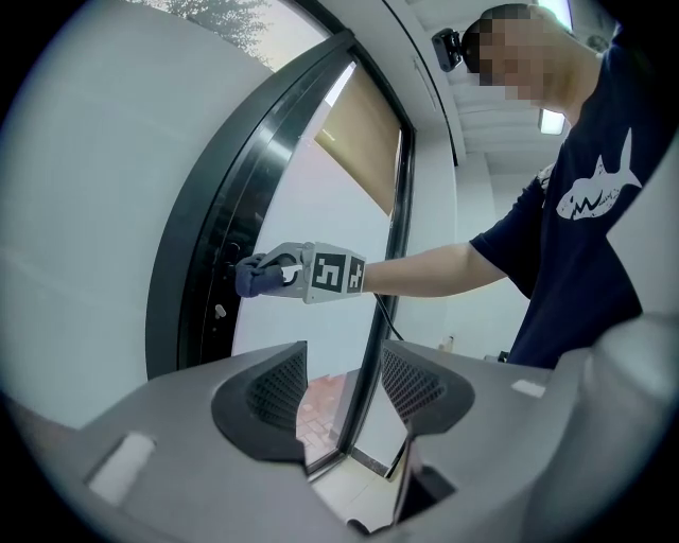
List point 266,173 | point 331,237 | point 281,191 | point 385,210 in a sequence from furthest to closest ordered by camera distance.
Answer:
point 385,210
point 331,237
point 281,191
point 266,173

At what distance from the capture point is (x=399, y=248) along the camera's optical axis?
94.4cm

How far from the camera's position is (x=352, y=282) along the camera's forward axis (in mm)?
215

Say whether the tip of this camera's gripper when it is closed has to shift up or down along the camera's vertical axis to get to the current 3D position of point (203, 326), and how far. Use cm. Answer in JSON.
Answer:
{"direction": "down", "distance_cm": 6.4}

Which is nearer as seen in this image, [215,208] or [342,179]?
[215,208]

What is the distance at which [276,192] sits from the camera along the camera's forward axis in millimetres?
394

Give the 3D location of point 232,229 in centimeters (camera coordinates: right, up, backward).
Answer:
(-23.2, 8.4, -30.0)

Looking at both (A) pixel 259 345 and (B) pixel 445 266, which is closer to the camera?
(B) pixel 445 266

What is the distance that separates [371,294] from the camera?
80.2 centimetres

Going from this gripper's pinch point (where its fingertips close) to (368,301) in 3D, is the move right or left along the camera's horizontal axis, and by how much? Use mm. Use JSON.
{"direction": "right", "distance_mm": 130}

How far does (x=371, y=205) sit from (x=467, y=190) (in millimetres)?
1358

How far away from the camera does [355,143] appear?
0.59m

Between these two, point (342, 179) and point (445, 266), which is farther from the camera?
point (342, 179)

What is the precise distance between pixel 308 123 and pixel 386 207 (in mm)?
571

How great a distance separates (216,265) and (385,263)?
1.091 ft

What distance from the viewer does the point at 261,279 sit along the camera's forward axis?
0.826ft

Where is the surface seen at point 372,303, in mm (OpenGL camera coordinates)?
(166, -184, -820)

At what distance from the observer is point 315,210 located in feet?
1.63

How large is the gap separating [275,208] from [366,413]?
1181mm

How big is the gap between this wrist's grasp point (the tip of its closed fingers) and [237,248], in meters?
0.33

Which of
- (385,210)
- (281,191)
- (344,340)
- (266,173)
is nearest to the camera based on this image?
(266,173)

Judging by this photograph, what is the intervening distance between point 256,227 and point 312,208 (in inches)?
7.82

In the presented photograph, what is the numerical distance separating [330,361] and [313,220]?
1.822ft

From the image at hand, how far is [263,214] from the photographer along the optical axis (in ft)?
1.20

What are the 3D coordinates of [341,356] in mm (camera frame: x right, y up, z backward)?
(-1, -394, -661)

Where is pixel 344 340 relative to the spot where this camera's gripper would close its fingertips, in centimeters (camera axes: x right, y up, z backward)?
(0.5, -26.5, -55.8)

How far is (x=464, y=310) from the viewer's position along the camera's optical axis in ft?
3.51
